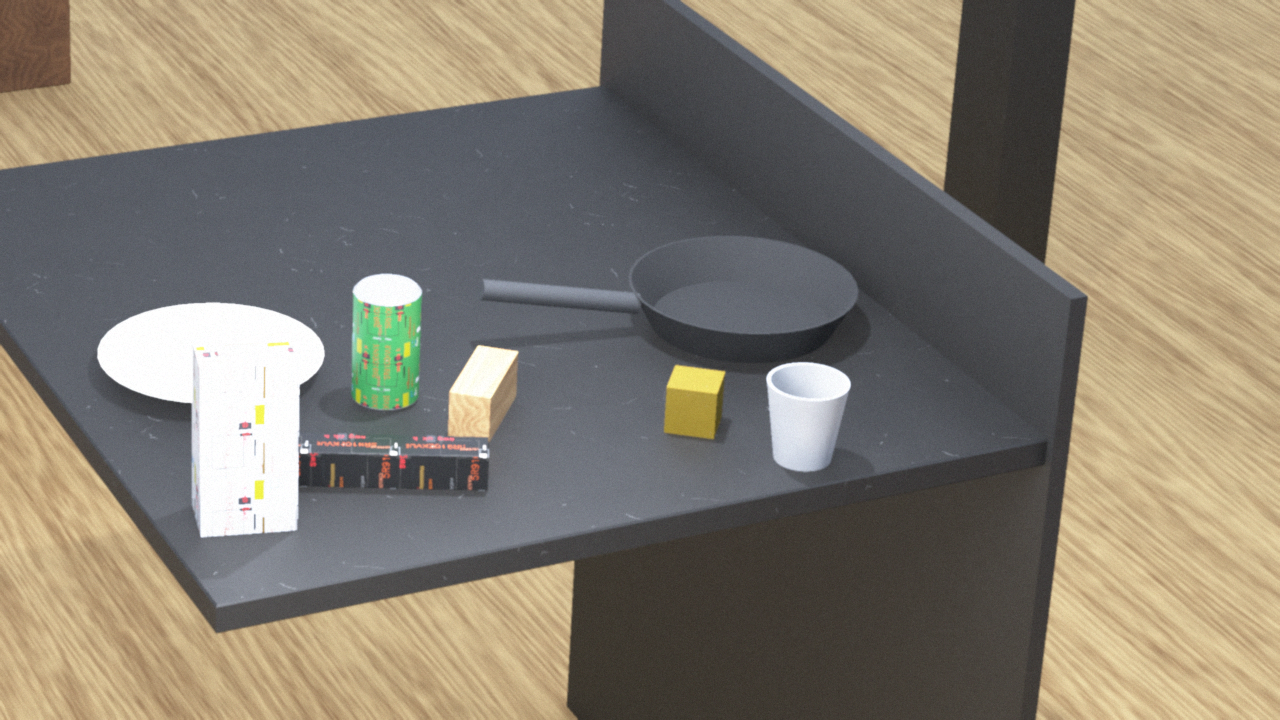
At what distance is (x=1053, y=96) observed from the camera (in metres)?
5.424

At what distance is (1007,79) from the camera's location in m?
5.377

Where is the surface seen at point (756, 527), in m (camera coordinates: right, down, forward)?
(0.135, 0.195, 4.043)

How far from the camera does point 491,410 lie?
11.030ft

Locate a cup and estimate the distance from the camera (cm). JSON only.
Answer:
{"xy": [805, 414], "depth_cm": 331.7}

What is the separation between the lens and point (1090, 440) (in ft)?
17.721

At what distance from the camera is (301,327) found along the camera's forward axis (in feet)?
11.593

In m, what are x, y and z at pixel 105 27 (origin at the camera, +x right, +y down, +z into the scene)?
(-1.036, -0.645, 6.744)

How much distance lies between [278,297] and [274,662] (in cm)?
115.4

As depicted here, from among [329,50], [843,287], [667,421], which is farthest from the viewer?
[329,50]

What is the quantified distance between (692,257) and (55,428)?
1.812 metres

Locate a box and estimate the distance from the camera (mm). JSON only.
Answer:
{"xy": [245, 434], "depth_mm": 3139}

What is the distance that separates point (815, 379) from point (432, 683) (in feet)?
4.650

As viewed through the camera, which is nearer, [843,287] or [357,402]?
[357,402]

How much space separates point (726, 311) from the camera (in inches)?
144.00

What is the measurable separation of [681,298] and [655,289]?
30mm

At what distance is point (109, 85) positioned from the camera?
6481mm

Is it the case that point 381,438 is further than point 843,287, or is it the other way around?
point 843,287

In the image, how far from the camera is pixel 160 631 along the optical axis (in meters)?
4.740
